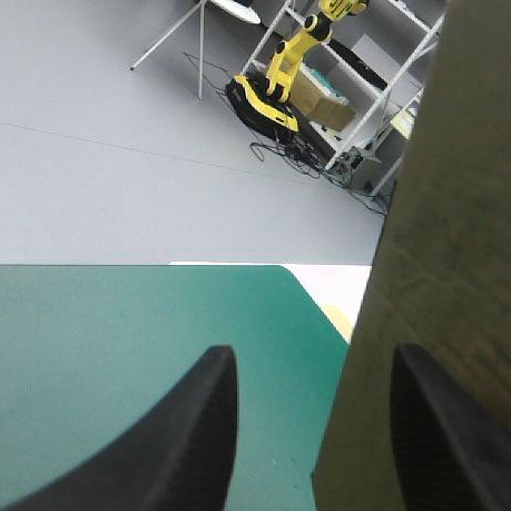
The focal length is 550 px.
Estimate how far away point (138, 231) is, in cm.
235.1
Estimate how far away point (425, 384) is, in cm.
9.7
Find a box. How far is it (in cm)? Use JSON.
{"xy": [312, 97], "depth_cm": 455.5}
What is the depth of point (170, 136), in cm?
326.5
